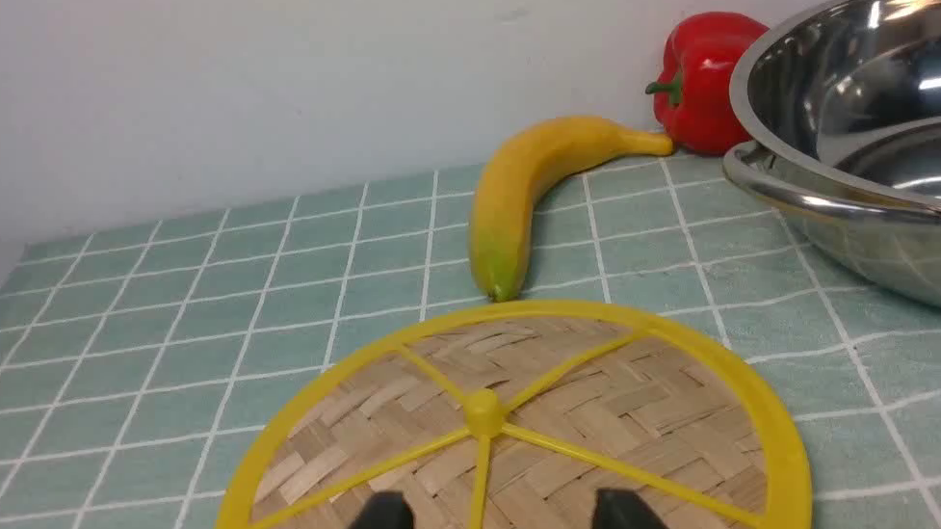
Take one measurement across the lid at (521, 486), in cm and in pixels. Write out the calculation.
Actual size ≈ 21.7 cm
Endpoints: (228, 486), (812, 486)
Size in the image = 812 - 228 = 584 px
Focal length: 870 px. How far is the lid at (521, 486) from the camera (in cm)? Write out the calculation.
Depth = focal length * actual size / size in the image = 870 * 21.7 / 584 = 32.3 cm
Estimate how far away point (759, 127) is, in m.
0.381
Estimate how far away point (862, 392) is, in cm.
34.4
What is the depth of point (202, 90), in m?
0.534
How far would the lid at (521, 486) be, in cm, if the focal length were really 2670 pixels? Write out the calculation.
Depth = focal length * actual size / size in the image = 2670 * 21.7 / 584 = 99.2 cm
